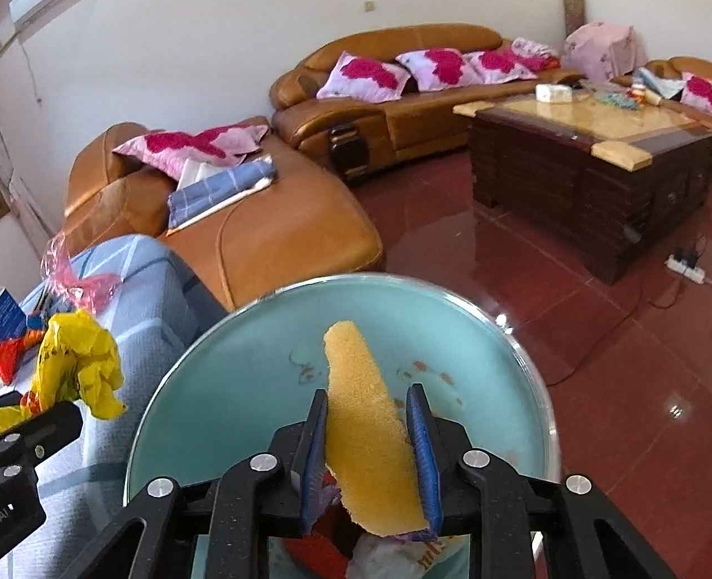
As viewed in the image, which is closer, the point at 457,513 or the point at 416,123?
the point at 457,513

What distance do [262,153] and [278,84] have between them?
0.871m

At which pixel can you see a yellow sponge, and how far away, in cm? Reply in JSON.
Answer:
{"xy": [363, 436], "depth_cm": 9.9}

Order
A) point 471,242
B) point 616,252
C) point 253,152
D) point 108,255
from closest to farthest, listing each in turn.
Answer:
1. point 108,255
2. point 616,252
3. point 471,242
4. point 253,152

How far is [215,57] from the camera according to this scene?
1.879 metres

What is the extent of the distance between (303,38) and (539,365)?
2.535 m

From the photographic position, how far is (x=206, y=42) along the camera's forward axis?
5.873ft

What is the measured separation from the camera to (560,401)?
0.700 metres

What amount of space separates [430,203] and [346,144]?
20.70 inches

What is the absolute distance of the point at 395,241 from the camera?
1373 mm

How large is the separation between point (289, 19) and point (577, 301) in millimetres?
2517

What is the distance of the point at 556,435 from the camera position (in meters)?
0.111

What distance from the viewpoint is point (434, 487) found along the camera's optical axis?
0.071 metres

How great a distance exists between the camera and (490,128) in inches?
43.80

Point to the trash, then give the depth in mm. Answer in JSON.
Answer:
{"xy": [369, 569], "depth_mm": 171}

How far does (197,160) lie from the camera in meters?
1.236

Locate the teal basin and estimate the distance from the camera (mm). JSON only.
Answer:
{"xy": [235, 368], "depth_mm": 225}

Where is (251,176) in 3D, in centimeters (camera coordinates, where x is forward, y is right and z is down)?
(102.1, -33.2, -36.1)

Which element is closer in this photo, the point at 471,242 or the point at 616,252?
the point at 616,252

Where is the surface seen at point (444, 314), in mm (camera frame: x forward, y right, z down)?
(189, 49, 14)
